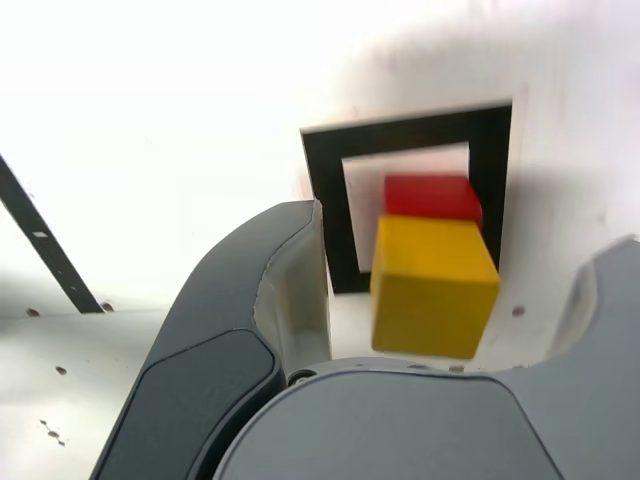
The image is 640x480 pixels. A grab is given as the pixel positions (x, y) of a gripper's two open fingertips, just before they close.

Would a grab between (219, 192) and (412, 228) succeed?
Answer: No

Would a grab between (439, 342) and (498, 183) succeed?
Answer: Yes

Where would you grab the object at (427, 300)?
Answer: [[326, 236], [516, 290]]

